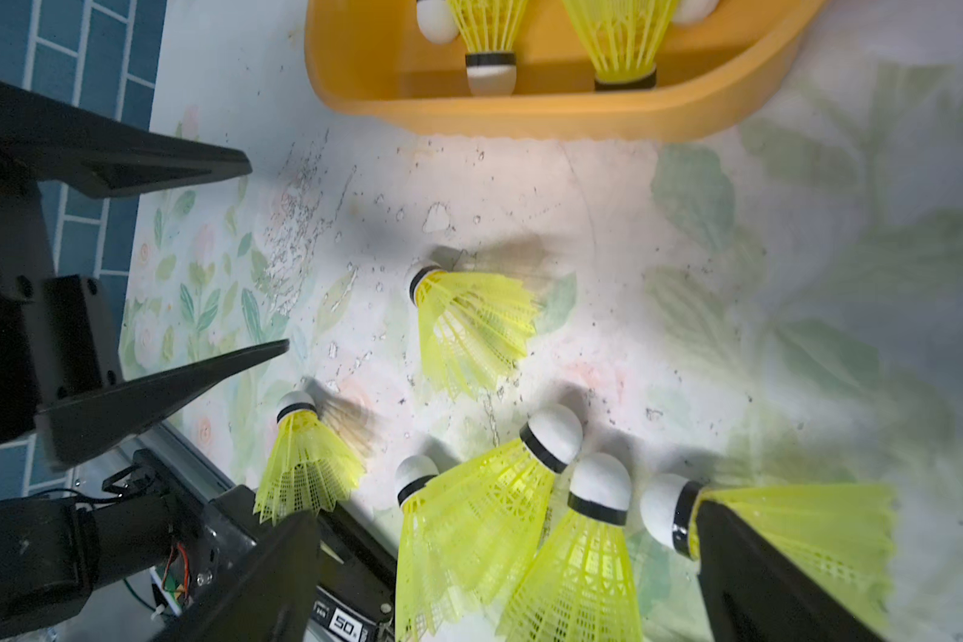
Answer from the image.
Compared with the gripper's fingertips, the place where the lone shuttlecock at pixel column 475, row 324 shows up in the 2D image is higher.
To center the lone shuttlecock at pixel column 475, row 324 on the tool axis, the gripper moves 1.2 centimetres left and 2.8 centimetres down.
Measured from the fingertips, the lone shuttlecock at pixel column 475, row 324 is 13.4 centimetres away.
